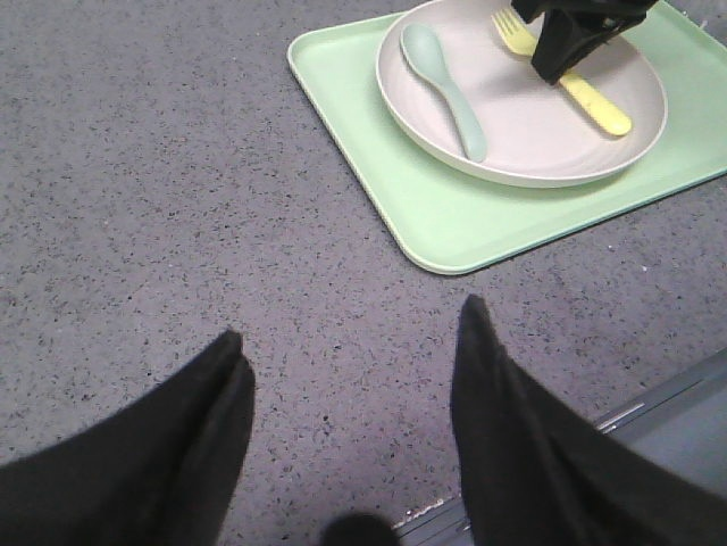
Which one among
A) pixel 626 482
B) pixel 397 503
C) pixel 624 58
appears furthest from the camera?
pixel 624 58

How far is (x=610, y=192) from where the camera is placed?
1.331ft

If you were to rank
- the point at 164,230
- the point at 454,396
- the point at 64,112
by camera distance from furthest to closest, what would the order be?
the point at 64,112 → the point at 164,230 → the point at 454,396

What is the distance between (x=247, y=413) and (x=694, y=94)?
1.663ft

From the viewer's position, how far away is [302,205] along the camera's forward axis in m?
0.383

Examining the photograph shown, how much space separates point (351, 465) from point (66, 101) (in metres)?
0.347

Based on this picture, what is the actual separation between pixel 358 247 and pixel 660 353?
0.193 metres

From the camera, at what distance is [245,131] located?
42.2 cm

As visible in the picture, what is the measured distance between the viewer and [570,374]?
12.65 inches

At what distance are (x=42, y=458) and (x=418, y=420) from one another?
25.2cm

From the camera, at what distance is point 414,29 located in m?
0.471

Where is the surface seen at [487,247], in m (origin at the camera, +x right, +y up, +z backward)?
(0.082, 0.000, -0.369)

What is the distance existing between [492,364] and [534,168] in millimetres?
333

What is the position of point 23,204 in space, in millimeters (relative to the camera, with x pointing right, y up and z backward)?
(-225, 29, -370)

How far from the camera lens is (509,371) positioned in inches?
3.77

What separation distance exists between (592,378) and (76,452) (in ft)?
1.002

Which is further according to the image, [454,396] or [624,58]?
[624,58]

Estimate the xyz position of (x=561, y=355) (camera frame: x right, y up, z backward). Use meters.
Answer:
(0.115, -0.063, -0.328)

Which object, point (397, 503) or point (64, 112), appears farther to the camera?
point (64, 112)

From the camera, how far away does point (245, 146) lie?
0.414 m

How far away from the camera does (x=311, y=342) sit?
323 mm

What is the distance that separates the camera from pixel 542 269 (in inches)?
14.31
